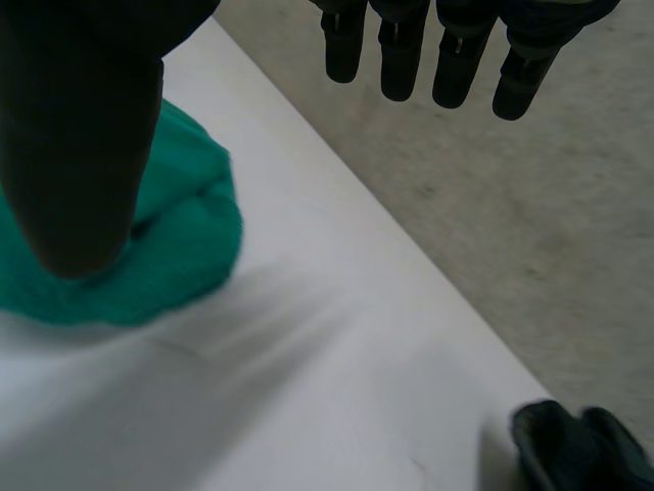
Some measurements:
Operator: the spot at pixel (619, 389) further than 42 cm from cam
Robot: Yes
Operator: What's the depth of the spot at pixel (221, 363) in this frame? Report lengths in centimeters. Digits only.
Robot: 26
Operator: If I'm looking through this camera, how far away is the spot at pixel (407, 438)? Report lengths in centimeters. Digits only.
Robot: 33
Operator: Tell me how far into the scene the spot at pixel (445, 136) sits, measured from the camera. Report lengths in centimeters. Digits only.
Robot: 64
